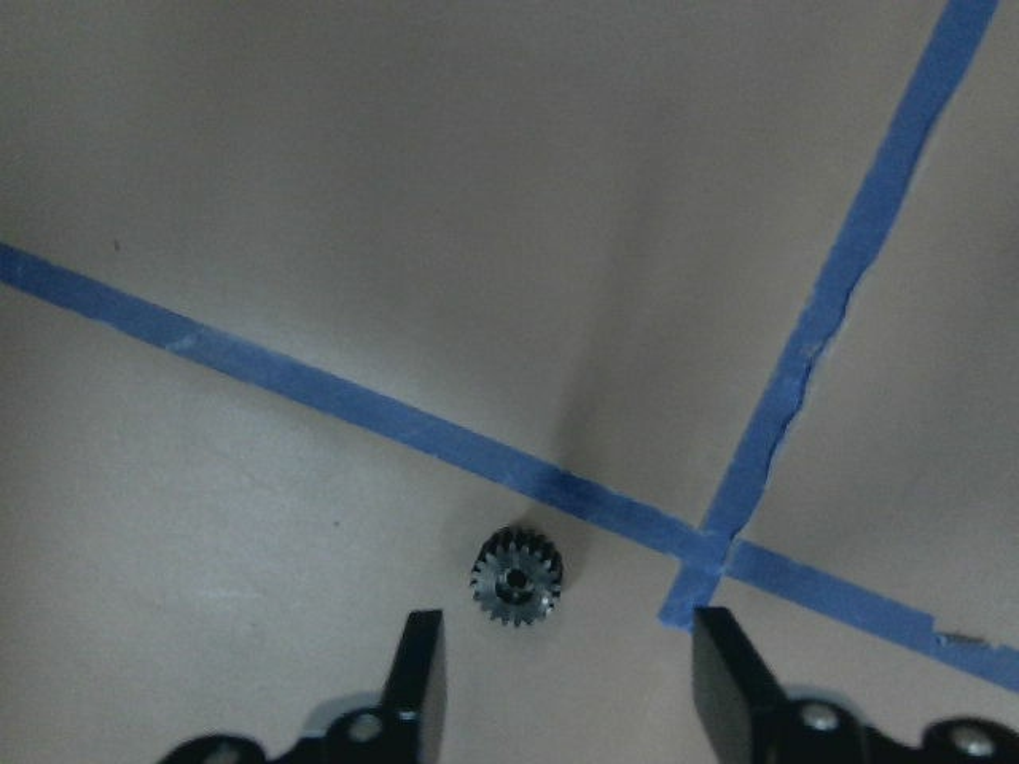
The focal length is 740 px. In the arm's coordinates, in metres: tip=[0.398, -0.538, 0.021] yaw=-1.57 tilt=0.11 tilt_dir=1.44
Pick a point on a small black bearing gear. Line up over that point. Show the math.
Small black bearing gear: at (513, 578)
Going straight down, the gripper lands at: (571, 601)
Gap right in the image ≈ -0.014 m
Gap up in the image ≈ 0.009 m
Image right, in the arm's axes = (cos(yaw), sin(yaw)) = (cos(-1.57), sin(-1.57)) = (0.001, -1.000)
Image up, in the arm's axes = (-sin(yaw), cos(yaw)) = (1.000, 0.001)
Move = gap right × image right + gap up × image up = -0.014 × (0.001, -1.000) + 0.009 × (1.000, 0.001) = (0.009, 0.014) m
New position = tip + move = (0.398, -0.538) + (0.009, 0.014) = (0.407, -0.524) m
Distance to move = √(0.009² + 0.014²) = 0.017 m
Lined up before the move (within 0.02 m)? 0.017 < 0.02, so yes
